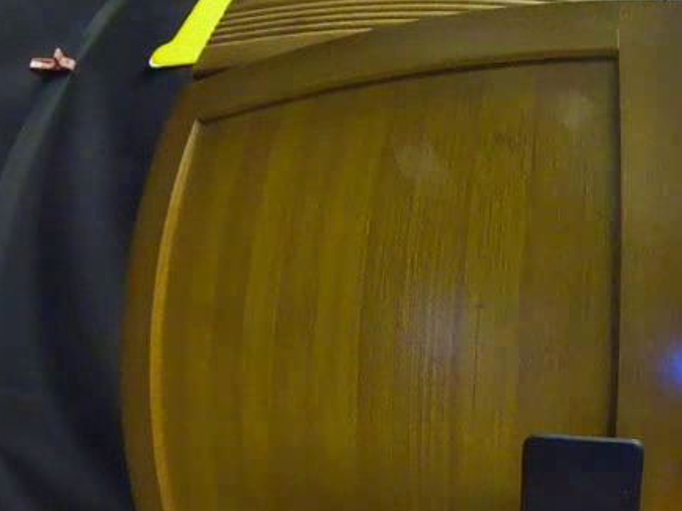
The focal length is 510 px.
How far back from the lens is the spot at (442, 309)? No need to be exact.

Roughly 0.17 m.

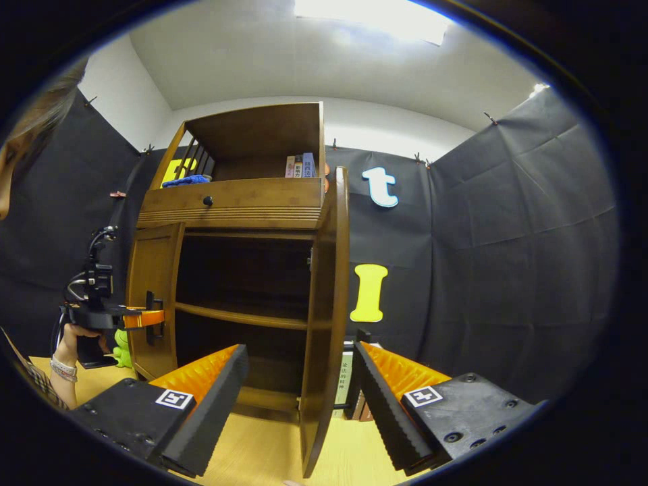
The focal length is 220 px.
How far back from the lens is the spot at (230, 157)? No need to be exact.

Roughly 0.97 m.

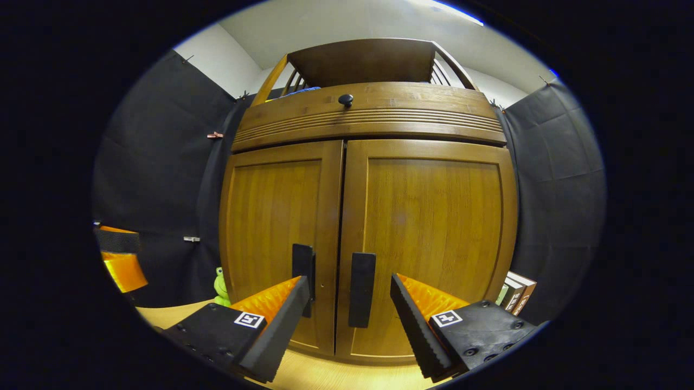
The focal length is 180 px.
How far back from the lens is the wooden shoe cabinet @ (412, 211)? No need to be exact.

Roughly 0.22 m.

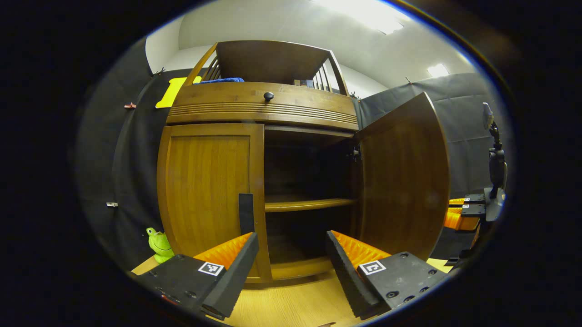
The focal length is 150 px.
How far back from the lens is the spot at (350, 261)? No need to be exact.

Roughly 0.08 m.

